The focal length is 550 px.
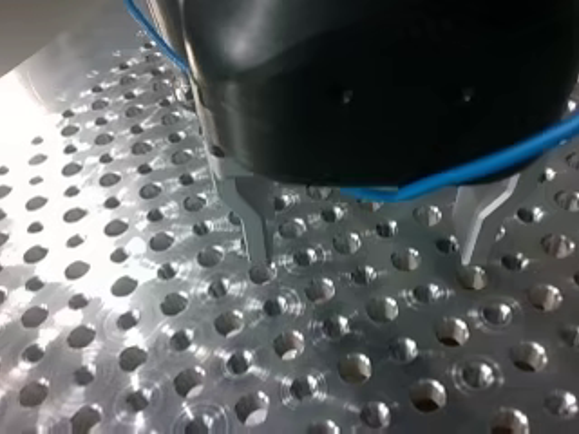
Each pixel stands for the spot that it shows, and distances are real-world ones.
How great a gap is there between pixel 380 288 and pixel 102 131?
0.481 feet

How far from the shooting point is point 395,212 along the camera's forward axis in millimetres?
181

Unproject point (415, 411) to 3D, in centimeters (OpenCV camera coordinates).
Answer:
(3.1, 4.8, 13.4)

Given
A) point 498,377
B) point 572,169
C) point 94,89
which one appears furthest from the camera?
point 94,89

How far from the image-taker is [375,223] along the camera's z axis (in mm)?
179

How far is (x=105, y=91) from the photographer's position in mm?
266

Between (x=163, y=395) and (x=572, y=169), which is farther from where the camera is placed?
(x=572, y=169)

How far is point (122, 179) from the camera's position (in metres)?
0.218

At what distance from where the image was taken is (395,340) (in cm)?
14.8

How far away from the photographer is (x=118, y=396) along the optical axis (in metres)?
0.152

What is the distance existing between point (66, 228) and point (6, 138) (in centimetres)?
7.5

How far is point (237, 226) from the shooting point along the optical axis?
7.46 inches

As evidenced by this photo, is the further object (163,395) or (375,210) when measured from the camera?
(375,210)

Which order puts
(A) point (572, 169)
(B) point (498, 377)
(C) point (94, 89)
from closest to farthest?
(B) point (498, 377), (A) point (572, 169), (C) point (94, 89)

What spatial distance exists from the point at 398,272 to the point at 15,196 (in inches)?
6.03

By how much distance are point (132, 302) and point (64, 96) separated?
0.138 metres

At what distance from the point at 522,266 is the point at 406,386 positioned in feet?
0.168

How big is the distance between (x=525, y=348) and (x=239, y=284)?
3.33 inches

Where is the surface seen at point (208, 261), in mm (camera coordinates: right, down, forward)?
(-26, 15, 182)

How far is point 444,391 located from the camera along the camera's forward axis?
13.6 centimetres

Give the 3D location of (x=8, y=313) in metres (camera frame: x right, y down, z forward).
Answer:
(-0.089, 0.031, 0.181)

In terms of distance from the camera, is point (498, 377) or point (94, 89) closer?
point (498, 377)

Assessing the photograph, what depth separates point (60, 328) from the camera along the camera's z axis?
6.81 inches
